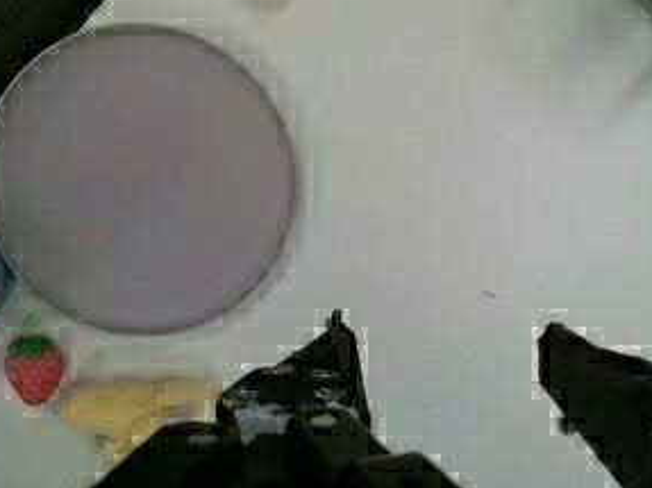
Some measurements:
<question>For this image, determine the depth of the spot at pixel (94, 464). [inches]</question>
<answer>About 21.1 in from the camera.</answer>
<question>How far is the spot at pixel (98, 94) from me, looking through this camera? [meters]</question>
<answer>Roughly 0.511 m from the viewpoint.</answer>
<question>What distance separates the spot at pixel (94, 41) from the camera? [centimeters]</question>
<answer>Around 50.9 cm.</answer>
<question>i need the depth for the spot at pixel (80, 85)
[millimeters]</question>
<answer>Roughly 510 mm.</answer>
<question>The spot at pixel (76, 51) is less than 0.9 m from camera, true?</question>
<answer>Yes.</answer>
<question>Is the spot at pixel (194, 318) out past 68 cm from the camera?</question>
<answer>No.</answer>
